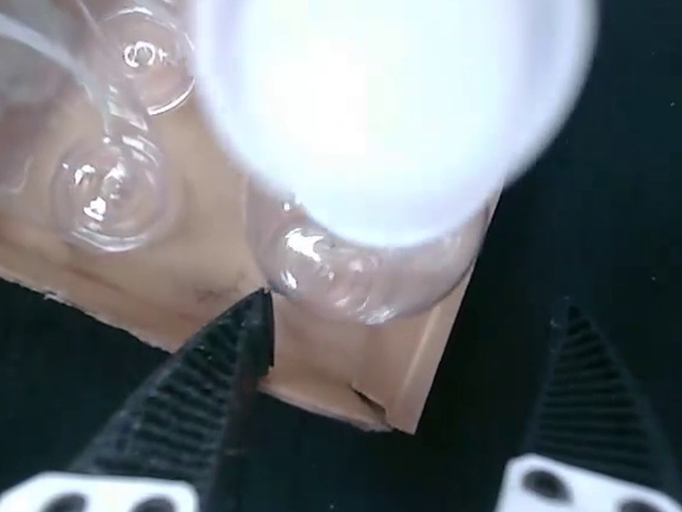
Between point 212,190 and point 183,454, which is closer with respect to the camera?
point 183,454

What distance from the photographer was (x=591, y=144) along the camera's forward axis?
182 millimetres

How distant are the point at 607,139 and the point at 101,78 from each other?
0.551 feet

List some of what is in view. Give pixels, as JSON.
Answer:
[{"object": "capped bottle", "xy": [370, 265]}]

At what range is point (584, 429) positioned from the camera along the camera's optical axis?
9.4cm

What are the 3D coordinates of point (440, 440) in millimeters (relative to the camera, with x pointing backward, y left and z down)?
(-164, -30, 55)

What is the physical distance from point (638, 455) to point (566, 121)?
12.5 cm

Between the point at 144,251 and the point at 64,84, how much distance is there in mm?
59

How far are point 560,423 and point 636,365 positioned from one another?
95 mm

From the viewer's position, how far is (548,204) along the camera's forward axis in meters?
0.178

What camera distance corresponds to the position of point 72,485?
7.1 centimetres

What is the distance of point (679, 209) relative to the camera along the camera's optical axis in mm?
181

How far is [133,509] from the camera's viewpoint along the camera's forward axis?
0.068m

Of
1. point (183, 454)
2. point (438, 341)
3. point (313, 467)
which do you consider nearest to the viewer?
point (183, 454)

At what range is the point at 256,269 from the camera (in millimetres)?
167

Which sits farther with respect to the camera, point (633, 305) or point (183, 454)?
point (633, 305)

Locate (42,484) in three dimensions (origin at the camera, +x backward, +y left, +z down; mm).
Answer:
(-71, 39, 30)

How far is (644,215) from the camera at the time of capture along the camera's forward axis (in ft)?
0.590
